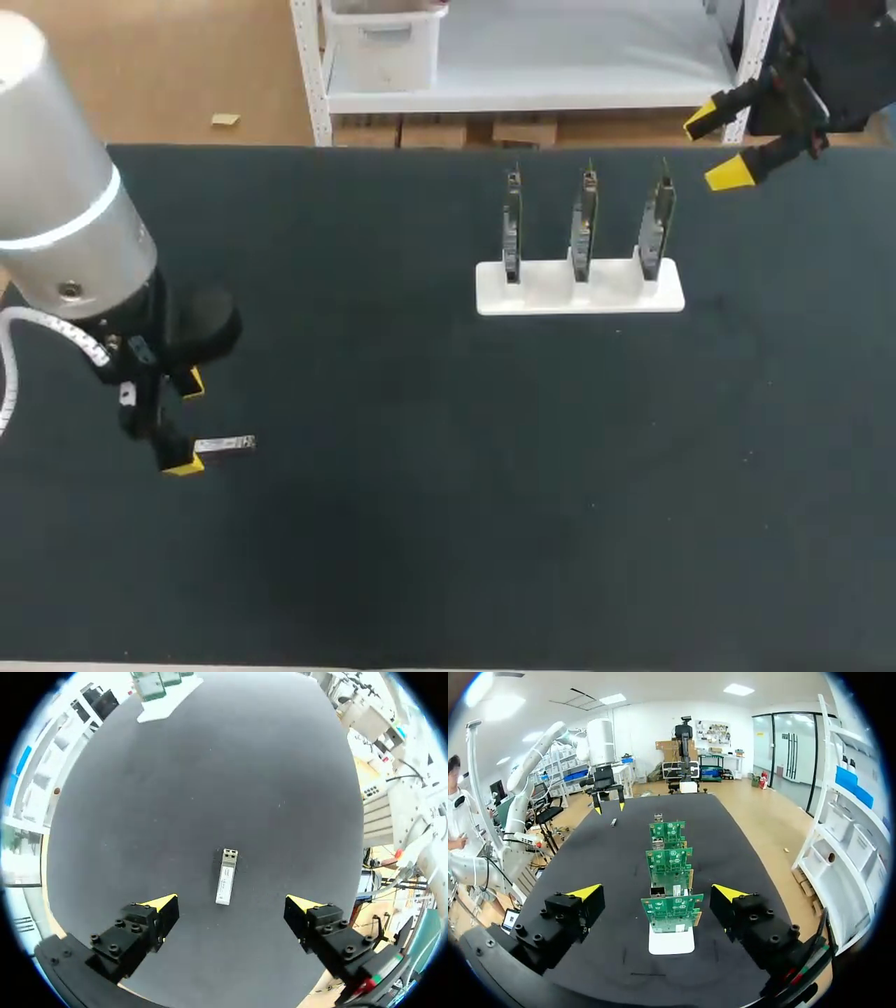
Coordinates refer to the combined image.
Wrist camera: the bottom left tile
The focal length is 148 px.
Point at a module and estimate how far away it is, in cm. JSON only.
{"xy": [225, 875], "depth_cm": 14.2}
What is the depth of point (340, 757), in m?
0.178
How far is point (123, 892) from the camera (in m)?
0.143
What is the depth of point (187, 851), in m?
0.153
